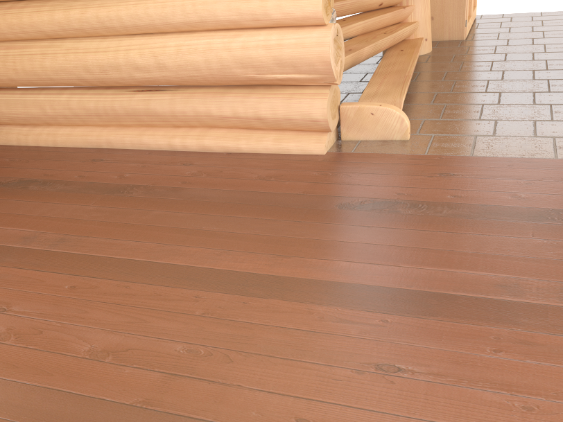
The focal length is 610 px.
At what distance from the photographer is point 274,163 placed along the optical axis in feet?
14.4

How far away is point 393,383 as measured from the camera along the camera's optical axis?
221 cm

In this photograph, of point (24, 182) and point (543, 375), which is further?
point (24, 182)

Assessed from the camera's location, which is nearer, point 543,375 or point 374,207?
point 543,375

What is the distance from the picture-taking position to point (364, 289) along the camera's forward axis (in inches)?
110

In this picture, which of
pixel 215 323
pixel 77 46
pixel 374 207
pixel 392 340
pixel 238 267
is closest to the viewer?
pixel 392 340

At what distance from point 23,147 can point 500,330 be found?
14.3ft

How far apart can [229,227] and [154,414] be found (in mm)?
1480

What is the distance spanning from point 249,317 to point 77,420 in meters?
0.82

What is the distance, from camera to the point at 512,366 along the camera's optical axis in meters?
2.24

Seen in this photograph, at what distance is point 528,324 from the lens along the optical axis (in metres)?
2.45

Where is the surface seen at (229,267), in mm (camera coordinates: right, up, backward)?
(-263, -286, -3080)

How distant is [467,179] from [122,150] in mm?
2730

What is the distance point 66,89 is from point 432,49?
14.3ft

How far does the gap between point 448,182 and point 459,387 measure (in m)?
1.86

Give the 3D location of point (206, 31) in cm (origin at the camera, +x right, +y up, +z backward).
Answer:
(-55, 131, -449)

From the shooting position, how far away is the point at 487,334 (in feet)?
7.95

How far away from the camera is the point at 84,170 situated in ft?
15.2

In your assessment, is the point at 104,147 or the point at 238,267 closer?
the point at 238,267

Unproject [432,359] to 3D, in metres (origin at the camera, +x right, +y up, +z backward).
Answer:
(0.57, -0.56, -2.31)

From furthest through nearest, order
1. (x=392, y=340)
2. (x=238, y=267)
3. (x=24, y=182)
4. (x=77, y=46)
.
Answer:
(x=77, y=46) → (x=24, y=182) → (x=238, y=267) → (x=392, y=340)

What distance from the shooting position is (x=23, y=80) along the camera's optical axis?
5125 mm

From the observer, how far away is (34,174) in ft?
15.3
